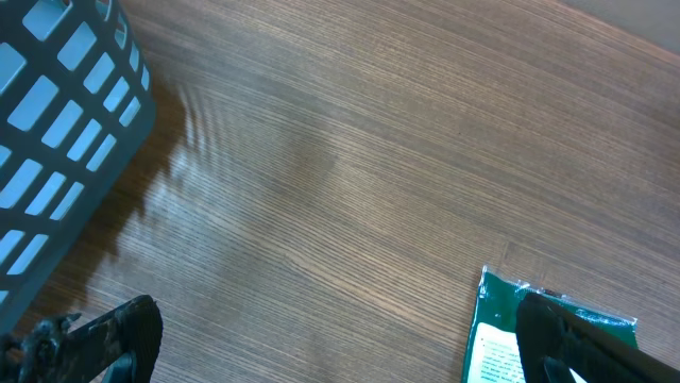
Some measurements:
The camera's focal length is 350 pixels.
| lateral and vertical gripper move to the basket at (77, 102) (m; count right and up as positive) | -0.143, 0.034 |
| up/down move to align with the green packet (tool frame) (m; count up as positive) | -0.159 |
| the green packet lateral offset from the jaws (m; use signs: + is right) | 0.115 |
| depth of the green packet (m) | 0.258 |
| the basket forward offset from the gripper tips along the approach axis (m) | 0.117 |
